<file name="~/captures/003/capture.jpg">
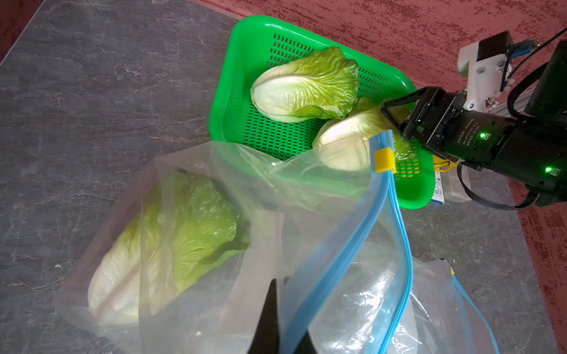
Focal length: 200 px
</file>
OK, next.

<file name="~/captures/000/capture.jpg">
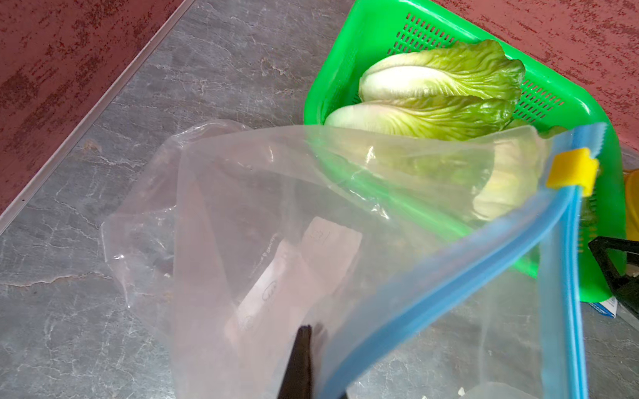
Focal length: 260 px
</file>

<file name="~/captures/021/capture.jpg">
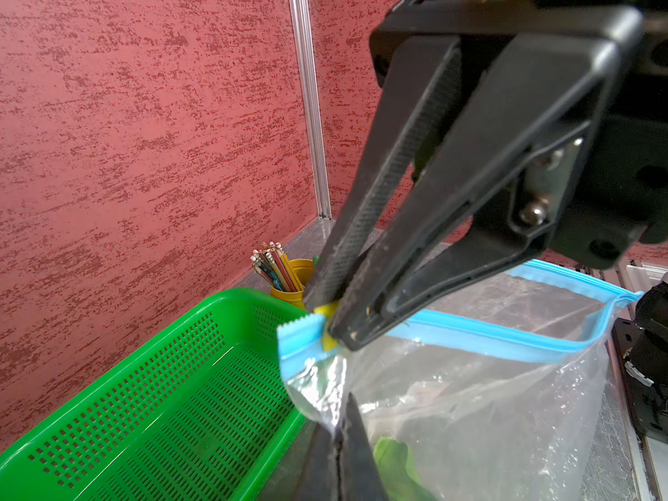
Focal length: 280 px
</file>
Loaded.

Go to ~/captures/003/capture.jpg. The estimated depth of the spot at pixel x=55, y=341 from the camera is nine inches.
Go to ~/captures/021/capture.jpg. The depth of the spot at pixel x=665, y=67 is two inches.
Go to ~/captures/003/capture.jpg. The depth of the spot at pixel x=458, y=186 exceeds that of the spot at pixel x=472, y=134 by eight inches.
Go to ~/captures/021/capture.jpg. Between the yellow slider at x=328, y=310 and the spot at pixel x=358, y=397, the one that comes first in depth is the yellow slider at x=328, y=310.
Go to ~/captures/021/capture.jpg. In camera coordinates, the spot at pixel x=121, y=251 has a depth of nineteen inches.
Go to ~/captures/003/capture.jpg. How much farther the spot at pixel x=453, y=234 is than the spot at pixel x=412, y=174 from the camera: three inches.
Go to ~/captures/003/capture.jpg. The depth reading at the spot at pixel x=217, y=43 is sixteen inches.
